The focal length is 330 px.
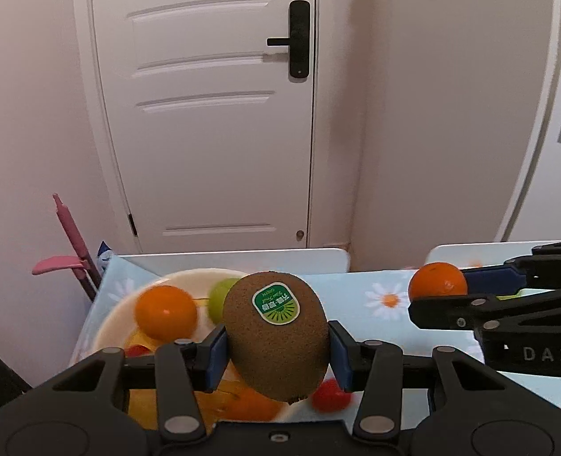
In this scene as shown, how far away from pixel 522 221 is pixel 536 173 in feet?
0.30

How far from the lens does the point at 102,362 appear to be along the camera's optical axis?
0.08 meters

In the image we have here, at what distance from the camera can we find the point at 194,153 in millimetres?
1190

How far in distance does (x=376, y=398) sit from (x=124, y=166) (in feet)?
4.33

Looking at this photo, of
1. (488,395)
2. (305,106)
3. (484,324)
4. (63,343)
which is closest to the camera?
(488,395)

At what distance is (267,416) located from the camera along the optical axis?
0.21 meters

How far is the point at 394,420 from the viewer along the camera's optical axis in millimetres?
58

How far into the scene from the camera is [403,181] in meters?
0.87

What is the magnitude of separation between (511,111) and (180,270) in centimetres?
52.3

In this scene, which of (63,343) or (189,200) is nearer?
(63,343)

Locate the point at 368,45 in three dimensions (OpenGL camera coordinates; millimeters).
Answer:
(299, 631, -982)

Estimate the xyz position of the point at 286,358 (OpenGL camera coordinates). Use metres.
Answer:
(0.002, -0.051, -0.124)

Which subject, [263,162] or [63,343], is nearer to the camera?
[63,343]

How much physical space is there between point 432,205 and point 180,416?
0.75 m

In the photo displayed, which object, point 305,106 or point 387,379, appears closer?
point 387,379

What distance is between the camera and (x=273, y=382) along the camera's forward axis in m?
0.12

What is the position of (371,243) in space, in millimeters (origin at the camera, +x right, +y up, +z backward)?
(334, -56, -1185)

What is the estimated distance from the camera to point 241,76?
3.407 feet

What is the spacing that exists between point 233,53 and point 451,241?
87.5 cm

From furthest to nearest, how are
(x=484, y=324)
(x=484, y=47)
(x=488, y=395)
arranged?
(x=484, y=47) > (x=484, y=324) > (x=488, y=395)

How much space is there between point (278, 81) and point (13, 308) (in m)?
1.06

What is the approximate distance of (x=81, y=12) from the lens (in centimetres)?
80.8

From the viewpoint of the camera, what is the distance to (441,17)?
531mm
